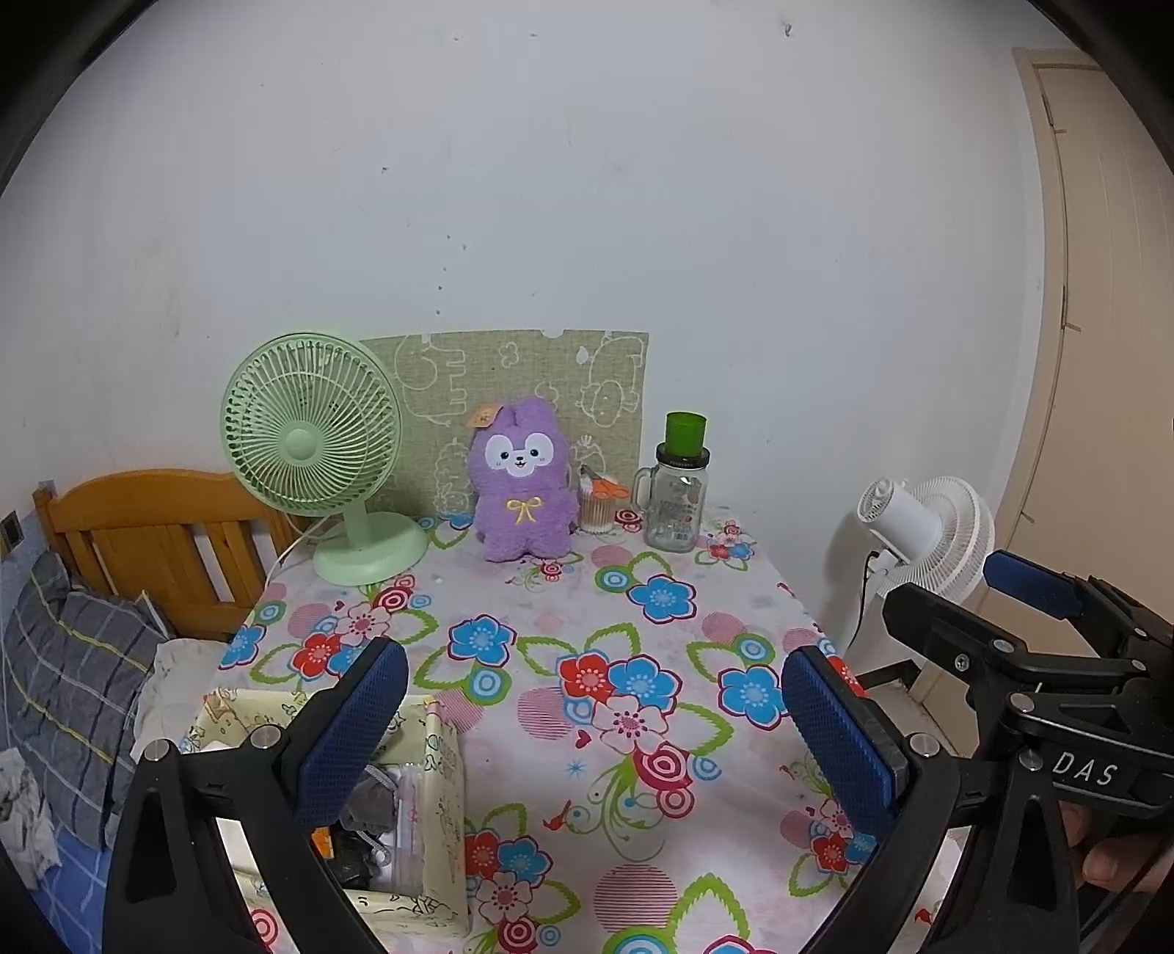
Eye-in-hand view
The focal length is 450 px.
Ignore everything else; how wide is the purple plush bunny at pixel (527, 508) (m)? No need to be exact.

0.13 m.

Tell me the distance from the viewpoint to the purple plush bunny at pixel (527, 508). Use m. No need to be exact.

0.58 m.

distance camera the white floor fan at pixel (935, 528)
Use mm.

638 mm.

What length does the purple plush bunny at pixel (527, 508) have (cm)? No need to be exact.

21 cm.

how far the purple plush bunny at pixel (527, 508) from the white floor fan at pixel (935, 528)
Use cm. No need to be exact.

70 cm.

